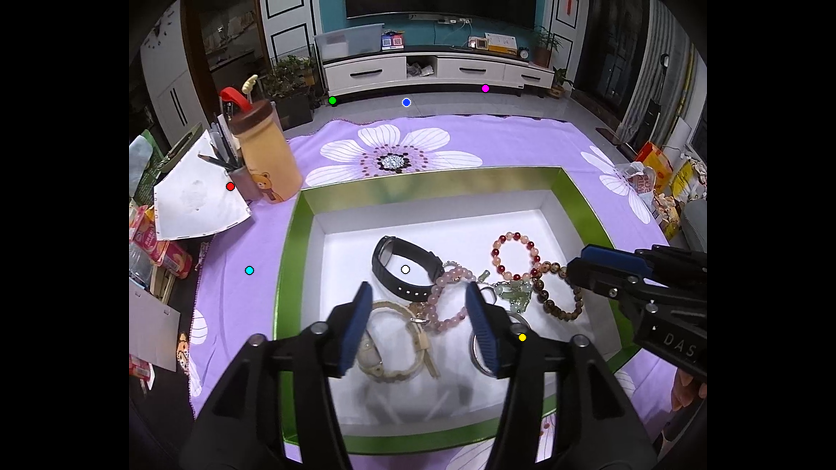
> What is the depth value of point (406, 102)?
Around 1.466 metres
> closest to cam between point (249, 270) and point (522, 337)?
Point (522, 337)
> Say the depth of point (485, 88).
Around 1.598 metres
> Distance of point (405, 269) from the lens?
Around 0.217 metres
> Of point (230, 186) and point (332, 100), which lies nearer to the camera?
Point (230, 186)
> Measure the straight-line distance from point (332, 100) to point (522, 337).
Around 1.866 metres
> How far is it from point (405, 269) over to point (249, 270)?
Around 0.194 metres
